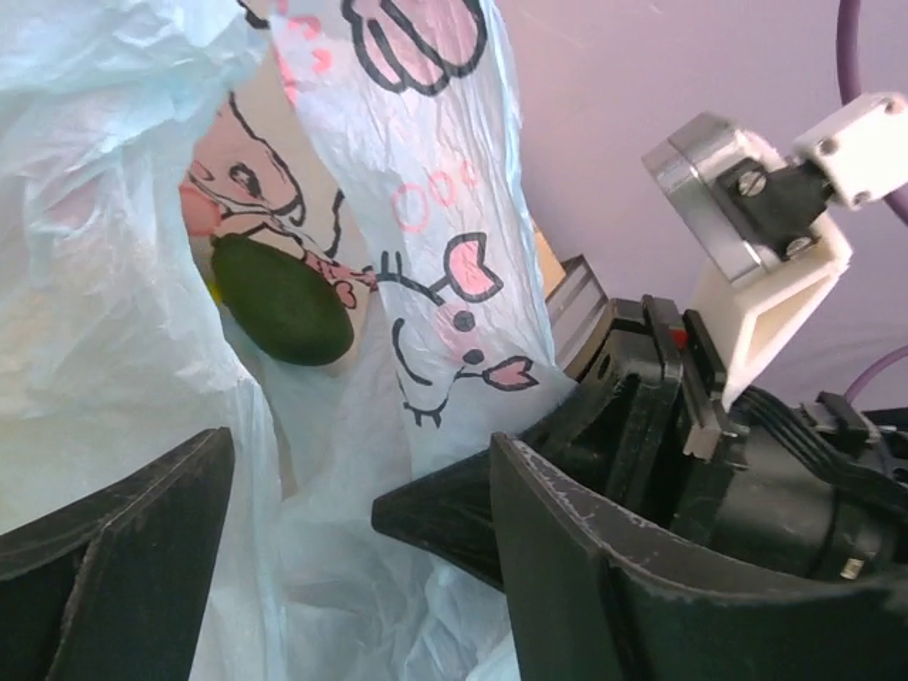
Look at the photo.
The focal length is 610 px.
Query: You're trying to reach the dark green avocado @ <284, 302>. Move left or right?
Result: Left.
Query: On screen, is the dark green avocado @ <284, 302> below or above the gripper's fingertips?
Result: Above.
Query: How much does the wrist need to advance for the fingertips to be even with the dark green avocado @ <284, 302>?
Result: 174 mm.
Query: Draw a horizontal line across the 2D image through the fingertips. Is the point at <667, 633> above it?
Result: No.
